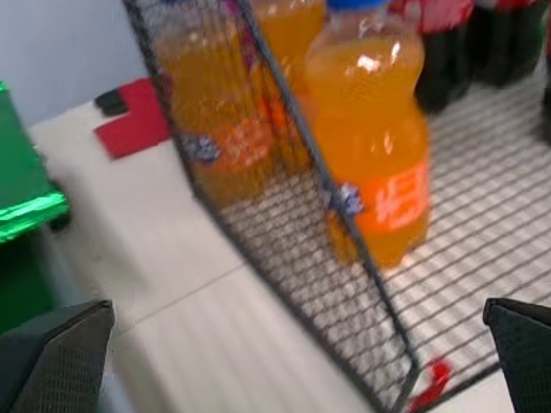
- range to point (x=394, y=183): 28.4 cm.
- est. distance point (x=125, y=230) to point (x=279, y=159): 12.5 cm.
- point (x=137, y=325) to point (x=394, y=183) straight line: 17.1 cm.
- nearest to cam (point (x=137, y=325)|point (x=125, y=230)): Point (x=137, y=325).
